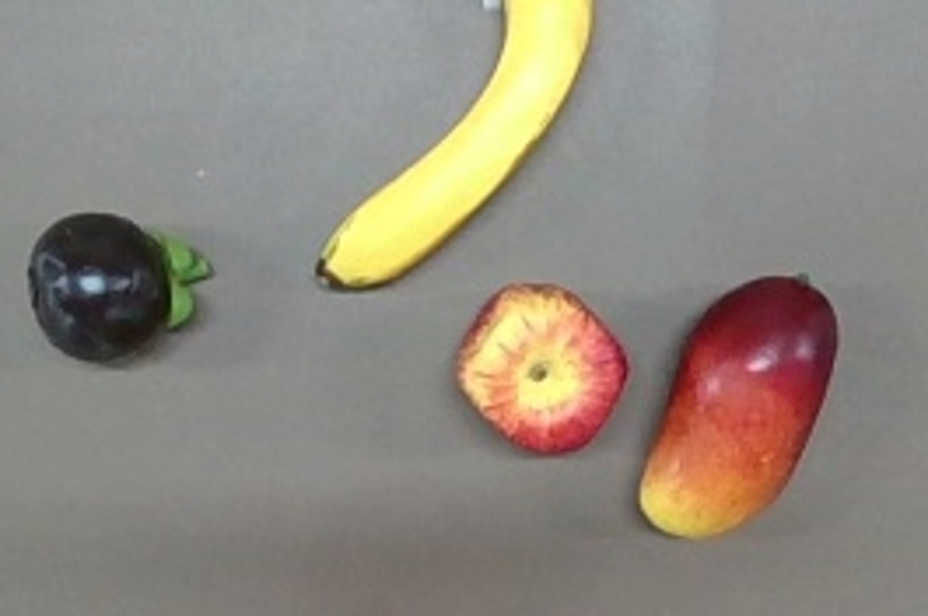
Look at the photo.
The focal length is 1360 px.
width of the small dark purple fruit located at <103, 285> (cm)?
6.7 centimetres

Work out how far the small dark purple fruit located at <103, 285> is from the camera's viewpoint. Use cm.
55.6 centimetres

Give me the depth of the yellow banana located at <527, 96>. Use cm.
57.0 centimetres

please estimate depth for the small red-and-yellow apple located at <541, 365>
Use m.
0.553 metres

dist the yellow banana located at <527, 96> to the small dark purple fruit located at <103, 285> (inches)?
7.5 inches

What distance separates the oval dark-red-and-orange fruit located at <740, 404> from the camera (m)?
0.565 metres

